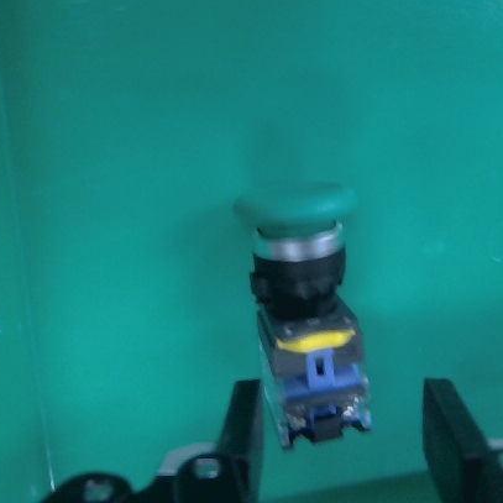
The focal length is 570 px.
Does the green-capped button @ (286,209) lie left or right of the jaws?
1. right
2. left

2. left

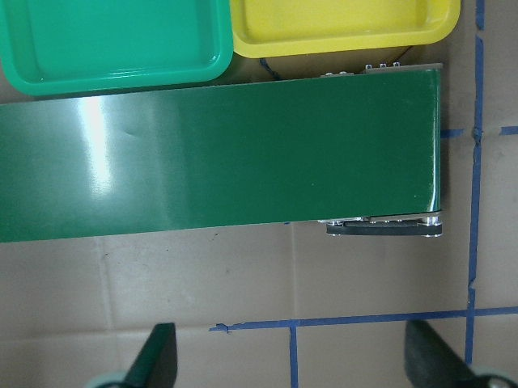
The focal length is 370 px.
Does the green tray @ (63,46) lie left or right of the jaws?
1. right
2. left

2. left

